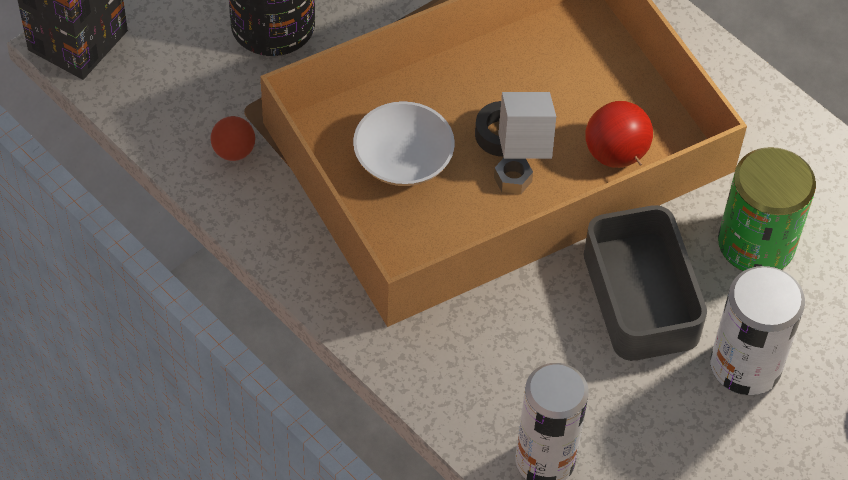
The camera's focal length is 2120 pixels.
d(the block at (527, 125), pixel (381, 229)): 0.6 ft.
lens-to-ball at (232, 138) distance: 6.6 ft.
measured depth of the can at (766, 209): 6.2 ft.
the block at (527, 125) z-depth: 6.5 ft.
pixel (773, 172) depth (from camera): 6.3 ft.
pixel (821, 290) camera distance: 6.5 ft.
